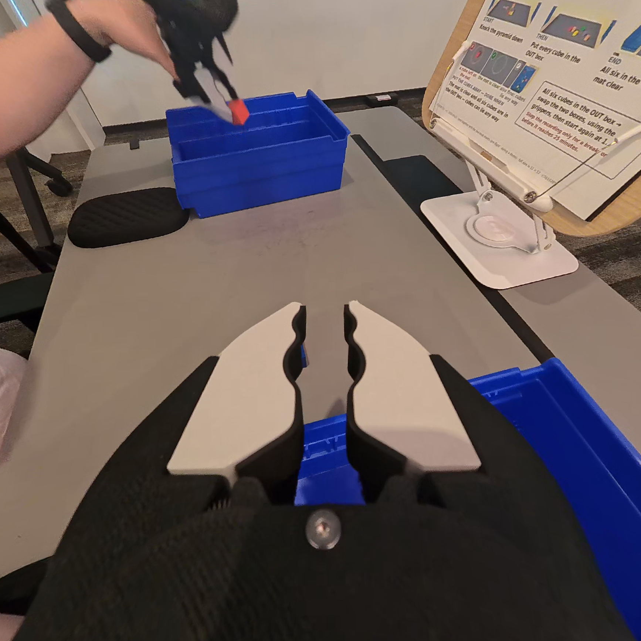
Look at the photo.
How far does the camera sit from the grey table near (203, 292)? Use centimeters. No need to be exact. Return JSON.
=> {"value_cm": 42}
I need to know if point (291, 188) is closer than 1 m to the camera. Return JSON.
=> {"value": true}
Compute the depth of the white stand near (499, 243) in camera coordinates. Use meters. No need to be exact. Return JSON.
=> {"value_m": 0.46}
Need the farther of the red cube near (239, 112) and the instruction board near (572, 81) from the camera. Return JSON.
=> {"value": "red cube"}
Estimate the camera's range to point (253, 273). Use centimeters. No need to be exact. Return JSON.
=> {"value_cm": 44}
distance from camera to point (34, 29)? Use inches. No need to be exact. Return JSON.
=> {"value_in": 15}
